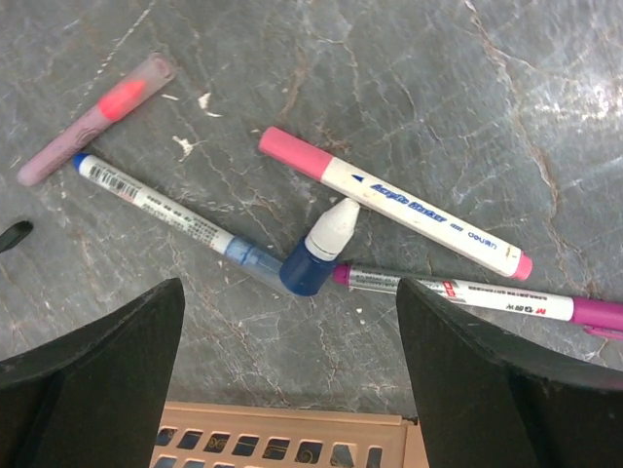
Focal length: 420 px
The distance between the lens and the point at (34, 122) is 21.8 centimetres.
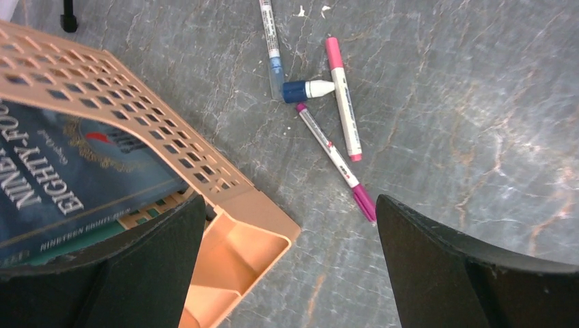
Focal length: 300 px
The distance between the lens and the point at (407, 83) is 28.1 centimetres.
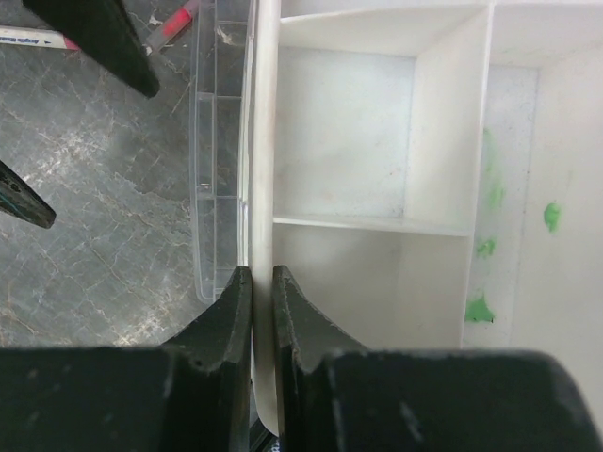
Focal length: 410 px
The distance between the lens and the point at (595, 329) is 22.2 centimetres.
